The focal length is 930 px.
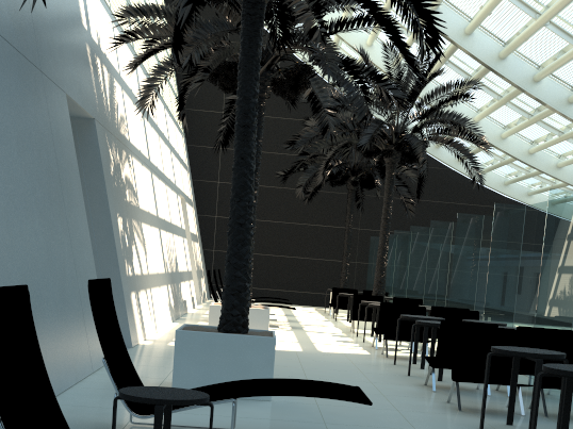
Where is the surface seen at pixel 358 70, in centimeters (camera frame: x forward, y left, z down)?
(1517, -114, -221)

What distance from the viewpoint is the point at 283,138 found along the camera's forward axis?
34679 millimetres

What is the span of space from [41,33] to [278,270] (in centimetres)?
2402

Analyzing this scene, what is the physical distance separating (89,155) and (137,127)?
5.63 metres

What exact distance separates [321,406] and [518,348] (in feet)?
6.62

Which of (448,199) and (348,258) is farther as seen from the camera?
(448,199)

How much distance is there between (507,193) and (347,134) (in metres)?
14.8

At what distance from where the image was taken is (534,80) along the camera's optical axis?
72.7 feet

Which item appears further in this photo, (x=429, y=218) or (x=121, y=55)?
(x=429, y=218)

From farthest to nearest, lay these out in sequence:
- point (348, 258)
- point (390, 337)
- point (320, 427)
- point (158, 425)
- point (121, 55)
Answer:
point (348, 258)
point (121, 55)
point (390, 337)
point (320, 427)
point (158, 425)

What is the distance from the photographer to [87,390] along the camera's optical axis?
9.00m

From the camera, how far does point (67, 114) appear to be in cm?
1159

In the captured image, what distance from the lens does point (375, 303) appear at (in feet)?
63.7

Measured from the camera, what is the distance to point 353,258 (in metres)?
34.5

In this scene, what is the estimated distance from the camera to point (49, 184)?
9826 mm

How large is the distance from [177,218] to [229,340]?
1628 centimetres

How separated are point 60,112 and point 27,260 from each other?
324 cm

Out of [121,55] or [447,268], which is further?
[447,268]

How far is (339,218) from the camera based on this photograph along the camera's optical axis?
34.6 metres

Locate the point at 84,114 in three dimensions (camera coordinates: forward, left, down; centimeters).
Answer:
(1332, 276, -133)

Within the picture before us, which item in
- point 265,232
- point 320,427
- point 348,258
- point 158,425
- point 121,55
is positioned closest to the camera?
point 158,425

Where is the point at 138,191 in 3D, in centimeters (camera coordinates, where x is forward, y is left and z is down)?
(1757, 271, -40)

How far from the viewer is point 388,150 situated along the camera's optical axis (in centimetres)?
2273
